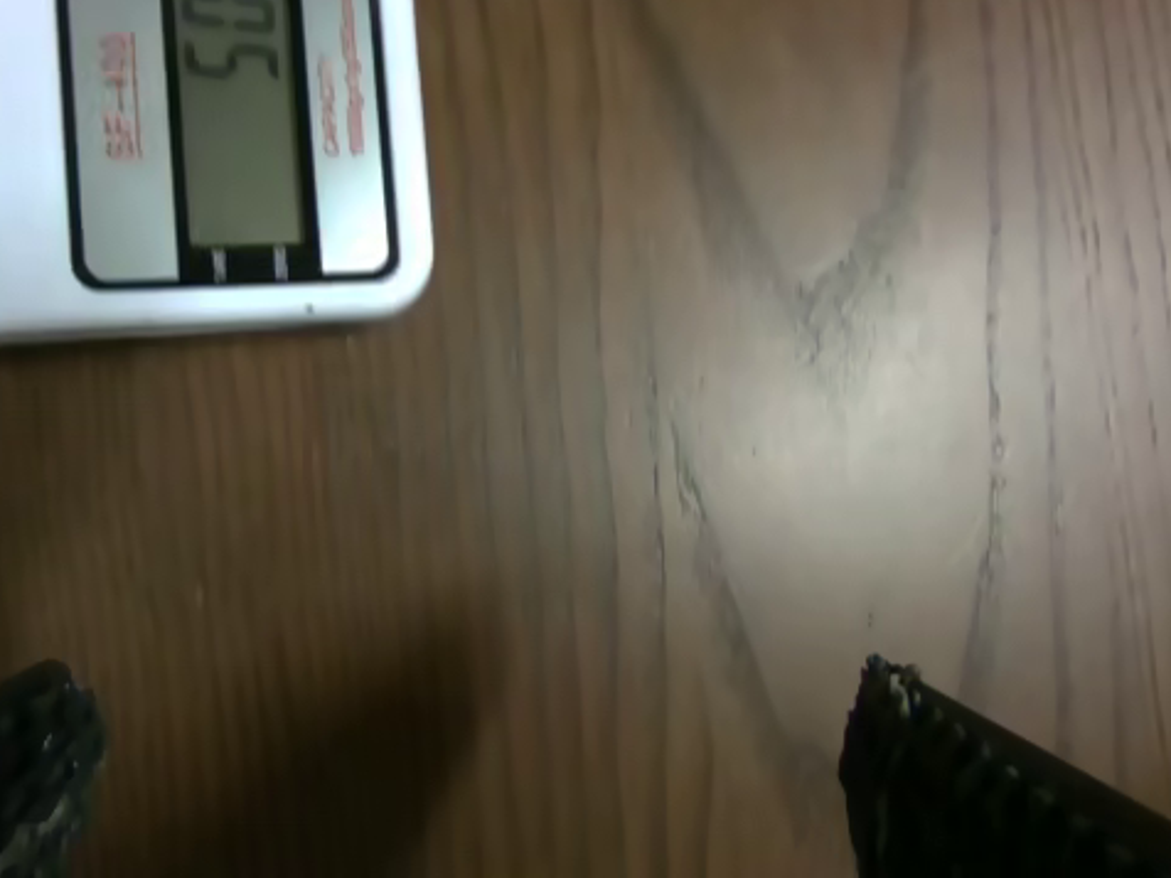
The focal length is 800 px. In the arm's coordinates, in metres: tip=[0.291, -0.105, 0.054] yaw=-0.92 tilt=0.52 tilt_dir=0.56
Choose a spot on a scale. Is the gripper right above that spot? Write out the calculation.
Scale: at (11, 215)
Going straight down, the gripper lands at: (457, 625)
Gap right in the picture ≈ -0.077 m
Gap up in the picture ≈ 0.072 m
Picture right, in the arm's axes = (cos(yaw), sin(yaw)) = (cos(-0.92), sin(-0.92)) = (0.606, -0.796)
Picture up, in the arm's axes = (-sin(yaw), cos(yaw)) = (0.796, 0.606)
Move = gap right × picture right + gap up × picture up = -0.077 × (0.606, -0.796) + 0.072 × (0.796, 0.606) = (0.011, 0.105) m
Goal = tip + move = (0.291, -0.105) + (0.011, 0.105) = (0.302, 0.000) m
Distance to move = √(0.011² + 0.105²) = 0.106 m
Lined up (within 0.02 m)? 0.106 ≥ 0.02, so no
